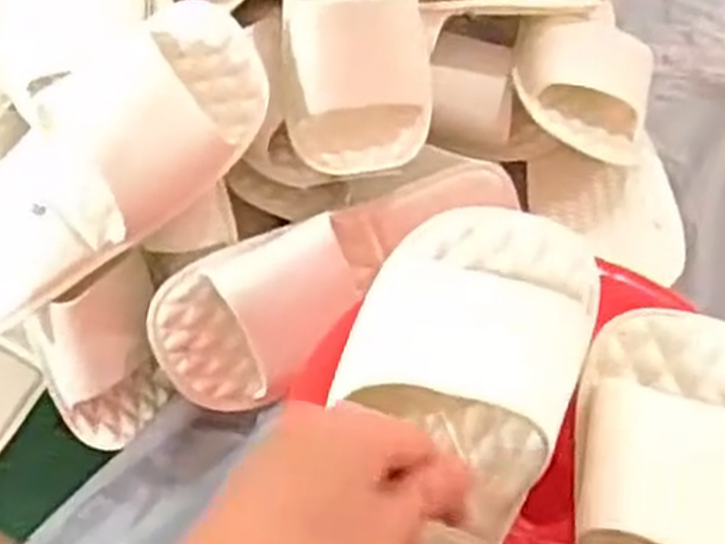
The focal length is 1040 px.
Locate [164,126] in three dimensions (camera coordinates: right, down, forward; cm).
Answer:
(-11.8, -8.7, 61.5)

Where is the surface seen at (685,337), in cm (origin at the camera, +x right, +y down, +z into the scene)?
(15.4, 3.1, 51.5)

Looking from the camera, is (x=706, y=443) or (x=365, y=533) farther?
(x=706, y=443)

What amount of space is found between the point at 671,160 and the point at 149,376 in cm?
43.7

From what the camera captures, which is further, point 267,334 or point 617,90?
point 617,90

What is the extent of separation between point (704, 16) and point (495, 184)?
11.24 inches

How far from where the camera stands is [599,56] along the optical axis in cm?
78.7

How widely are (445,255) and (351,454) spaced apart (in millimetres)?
168

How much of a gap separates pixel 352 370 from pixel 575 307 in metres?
0.111

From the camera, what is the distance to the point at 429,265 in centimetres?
52.2

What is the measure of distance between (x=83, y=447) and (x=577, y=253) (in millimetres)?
395

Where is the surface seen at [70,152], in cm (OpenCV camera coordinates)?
(-18.3, -7.5, 64.1)

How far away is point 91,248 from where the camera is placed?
657 millimetres

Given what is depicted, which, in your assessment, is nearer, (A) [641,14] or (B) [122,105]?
(B) [122,105]

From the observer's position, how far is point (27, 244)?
64.9cm

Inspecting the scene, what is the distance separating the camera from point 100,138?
2.096 feet

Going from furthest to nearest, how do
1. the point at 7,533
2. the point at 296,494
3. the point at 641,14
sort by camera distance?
the point at 641,14 > the point at 7,533 > the point at 296,494

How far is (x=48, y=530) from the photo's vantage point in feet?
2.314

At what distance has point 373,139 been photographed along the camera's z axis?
0.701 meters

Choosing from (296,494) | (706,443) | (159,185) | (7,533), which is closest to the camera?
(296,494)

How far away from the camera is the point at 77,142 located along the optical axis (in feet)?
2.098

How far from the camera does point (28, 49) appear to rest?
67.6 centimetres

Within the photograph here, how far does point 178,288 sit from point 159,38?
0.164 meters
